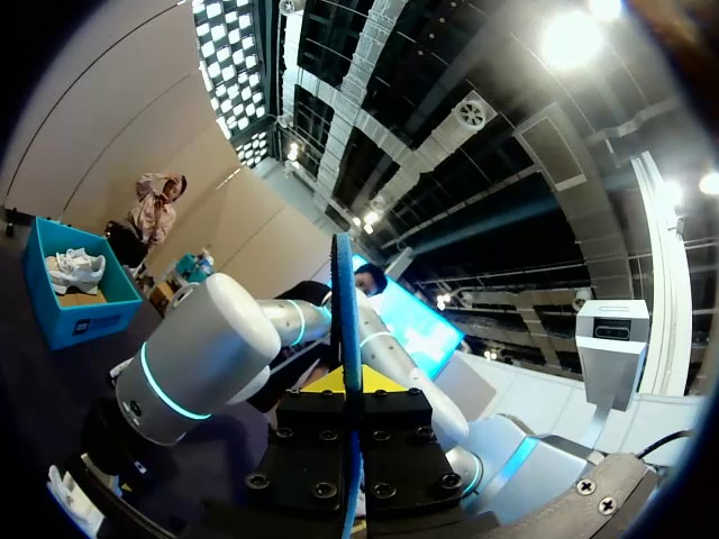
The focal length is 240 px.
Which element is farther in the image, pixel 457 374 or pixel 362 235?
pixel 362 235

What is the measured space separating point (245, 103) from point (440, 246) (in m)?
6.183

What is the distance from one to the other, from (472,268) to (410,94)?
4.341 meters

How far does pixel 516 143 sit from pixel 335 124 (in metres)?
3.740

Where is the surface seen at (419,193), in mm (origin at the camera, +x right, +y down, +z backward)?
(1438, -1879, -5130)

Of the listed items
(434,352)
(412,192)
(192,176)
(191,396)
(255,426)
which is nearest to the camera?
(191,396)

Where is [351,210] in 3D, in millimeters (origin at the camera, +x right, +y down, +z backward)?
(-190, -2020, -7245)

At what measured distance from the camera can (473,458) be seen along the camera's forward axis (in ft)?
1.096

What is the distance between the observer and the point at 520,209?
338.6 centimetres

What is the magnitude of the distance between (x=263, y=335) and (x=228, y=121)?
6.465 m

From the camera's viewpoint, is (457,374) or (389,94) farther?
(389,94)

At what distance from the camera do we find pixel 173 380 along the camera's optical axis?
13.4 cm

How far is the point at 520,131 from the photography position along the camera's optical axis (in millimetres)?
2276

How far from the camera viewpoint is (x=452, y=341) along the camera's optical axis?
4.929 ft

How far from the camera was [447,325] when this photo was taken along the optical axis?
1.543 m

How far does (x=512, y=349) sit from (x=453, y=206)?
189.60 inches

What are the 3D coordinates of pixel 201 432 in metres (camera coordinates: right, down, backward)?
(-0.456, 0.463, -0.469)

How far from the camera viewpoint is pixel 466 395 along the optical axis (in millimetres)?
2084

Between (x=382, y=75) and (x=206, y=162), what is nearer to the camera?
(x=206, y=162)

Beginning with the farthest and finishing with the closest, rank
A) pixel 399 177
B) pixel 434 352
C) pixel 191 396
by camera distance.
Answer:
1. pixel 399 177
2. pixel 434 352
3. pixel 191 396

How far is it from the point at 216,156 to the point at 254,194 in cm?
65.4

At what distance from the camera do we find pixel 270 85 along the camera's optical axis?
13.953 feet

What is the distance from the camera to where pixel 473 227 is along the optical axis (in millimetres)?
4482
